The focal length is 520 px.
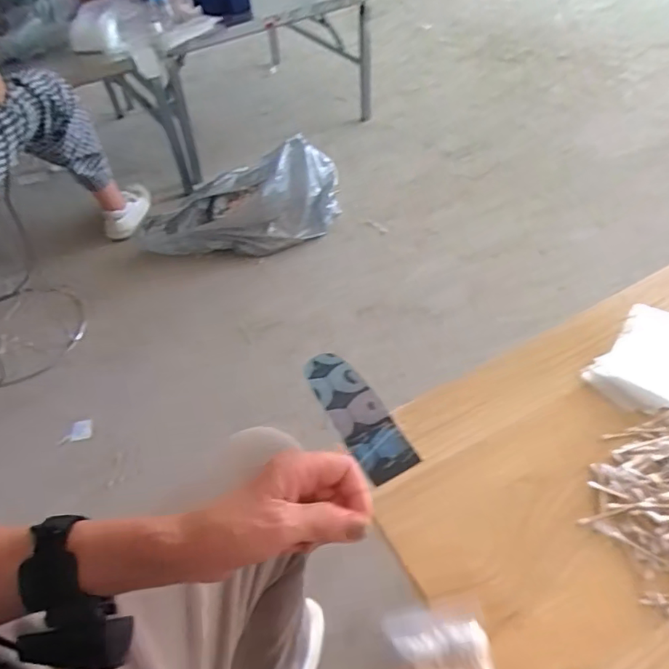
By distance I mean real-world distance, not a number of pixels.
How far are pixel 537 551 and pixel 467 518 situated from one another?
0.068 metres

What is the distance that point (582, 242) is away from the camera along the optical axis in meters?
1.471

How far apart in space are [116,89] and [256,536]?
1.944m

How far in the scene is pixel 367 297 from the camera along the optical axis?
1414 millimetres

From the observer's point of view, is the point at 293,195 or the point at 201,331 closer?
the point at 201,331

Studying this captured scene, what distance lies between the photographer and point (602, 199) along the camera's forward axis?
1573mm

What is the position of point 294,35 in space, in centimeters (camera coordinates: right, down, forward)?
(-15.3, -113.3, 198.9)

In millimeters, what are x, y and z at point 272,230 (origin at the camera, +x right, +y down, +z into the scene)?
(-184, -309, 1549)

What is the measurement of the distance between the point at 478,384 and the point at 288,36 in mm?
1913

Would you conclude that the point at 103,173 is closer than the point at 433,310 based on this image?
No

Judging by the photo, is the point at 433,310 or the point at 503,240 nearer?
the point at 433,310

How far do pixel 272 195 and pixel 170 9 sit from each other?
60.8cm

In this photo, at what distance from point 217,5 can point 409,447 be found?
1.742 metres

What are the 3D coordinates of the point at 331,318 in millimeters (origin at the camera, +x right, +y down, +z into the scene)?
(-9, -43, 1392)

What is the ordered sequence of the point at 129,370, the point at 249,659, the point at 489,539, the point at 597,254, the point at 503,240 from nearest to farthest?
the point at 489,539 → the point at 249,659 → the point at 129,370 → the point at 597,254 → the point at 503,240

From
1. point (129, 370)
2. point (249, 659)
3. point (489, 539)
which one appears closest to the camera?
point (489, 539)

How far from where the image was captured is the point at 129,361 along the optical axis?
1.311 metres

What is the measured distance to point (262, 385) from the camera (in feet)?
4.276

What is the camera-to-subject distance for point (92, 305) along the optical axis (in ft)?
4.681

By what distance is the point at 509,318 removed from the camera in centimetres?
146.2

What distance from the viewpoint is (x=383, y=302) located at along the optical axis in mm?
1382

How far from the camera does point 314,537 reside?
1.129ft

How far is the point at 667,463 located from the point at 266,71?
2430 millimetres
